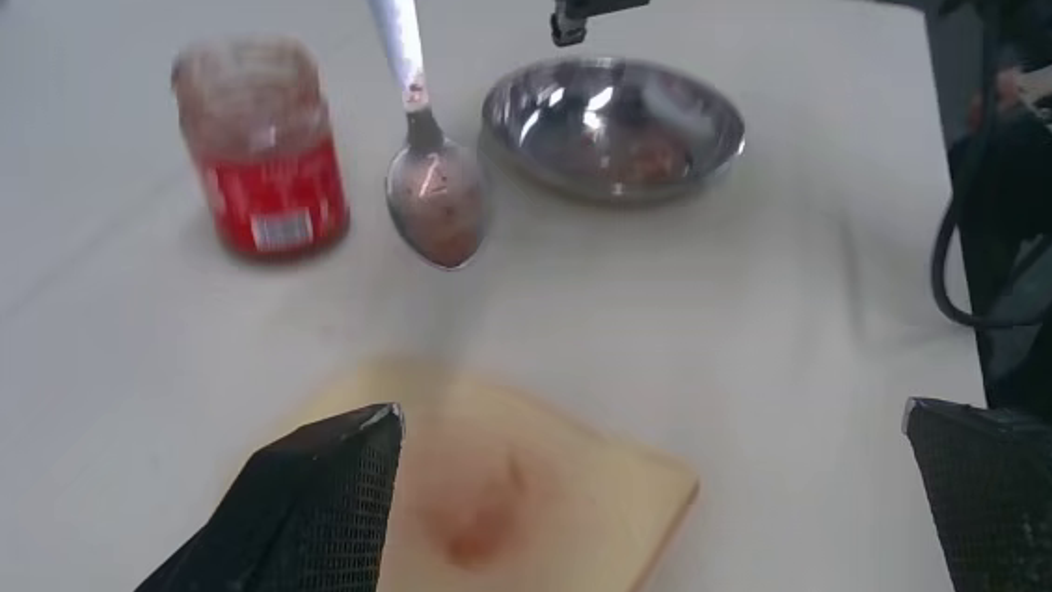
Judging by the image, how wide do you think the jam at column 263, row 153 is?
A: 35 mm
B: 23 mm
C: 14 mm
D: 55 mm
D

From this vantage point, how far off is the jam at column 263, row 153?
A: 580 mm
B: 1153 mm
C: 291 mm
C

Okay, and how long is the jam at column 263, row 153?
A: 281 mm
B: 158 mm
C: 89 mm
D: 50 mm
C

